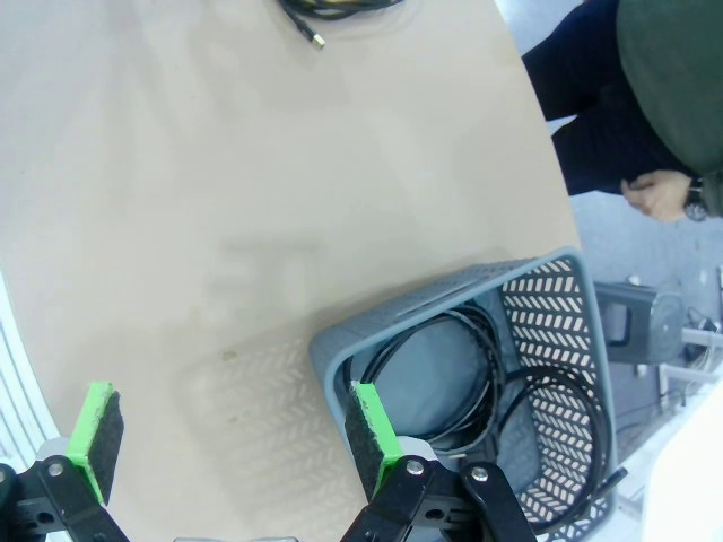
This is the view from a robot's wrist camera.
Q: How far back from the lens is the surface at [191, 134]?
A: about 32.6 cm
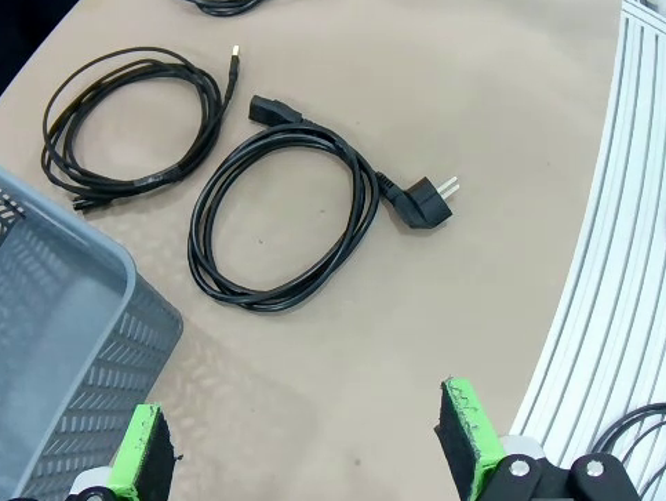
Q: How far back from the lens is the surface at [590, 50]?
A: about 45.5 cm
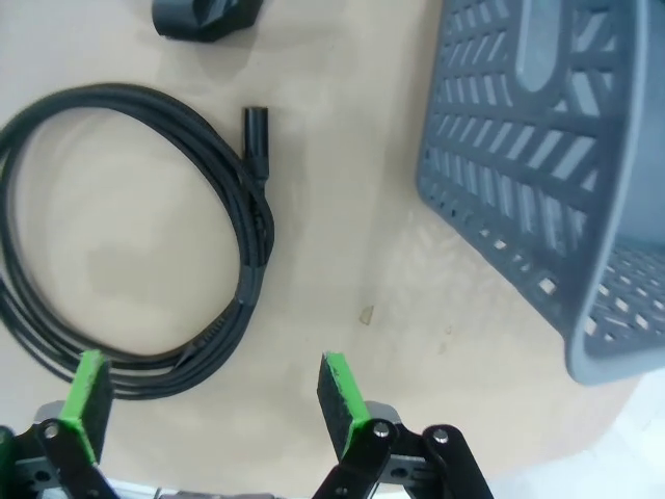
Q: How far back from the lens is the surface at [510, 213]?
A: about 10.4 cm
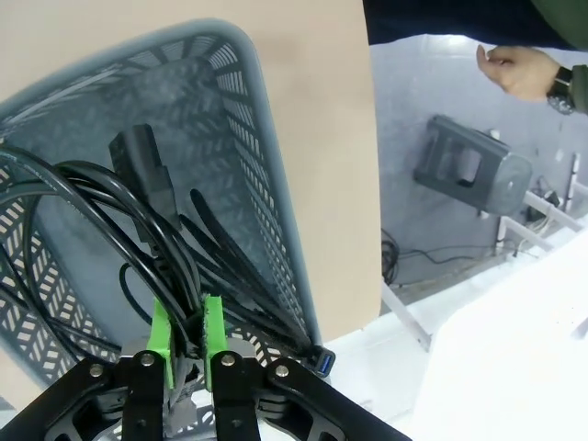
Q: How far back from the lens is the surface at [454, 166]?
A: about 132.3 cm
